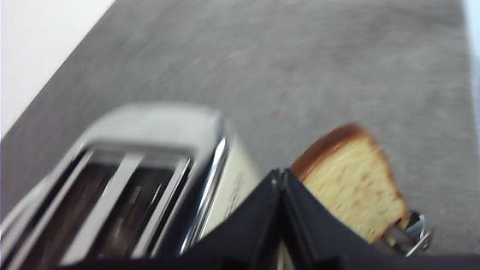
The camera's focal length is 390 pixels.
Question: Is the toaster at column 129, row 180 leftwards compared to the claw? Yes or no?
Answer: yes

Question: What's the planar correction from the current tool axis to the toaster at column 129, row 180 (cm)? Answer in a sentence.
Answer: To center the toaster at column 129, row 180 on the tool axis, the gripper moves 11.2 centimeters to the left and 8.4 centimeters down.

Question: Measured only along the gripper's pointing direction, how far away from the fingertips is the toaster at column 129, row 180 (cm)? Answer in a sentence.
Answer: The remaining forward travel before the fingers are even with the toaster at column 129, row 180 is 13.6 centimeters.

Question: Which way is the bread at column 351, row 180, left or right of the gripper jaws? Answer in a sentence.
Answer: Horizontally, the bread at column 351, row 180 is offset from the gripper to the right.

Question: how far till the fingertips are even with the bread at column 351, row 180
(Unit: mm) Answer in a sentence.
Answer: The approach-axis offset between the TCP and the bread at column 351, row 180 is 168 millimeters.

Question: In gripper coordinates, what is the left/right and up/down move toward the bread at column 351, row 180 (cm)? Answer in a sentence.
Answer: The alignment correction needed for the bread at column 351, row 180 in the gripper's own frame is 6.0 centimeters to the right and 10.4 centimeters down.

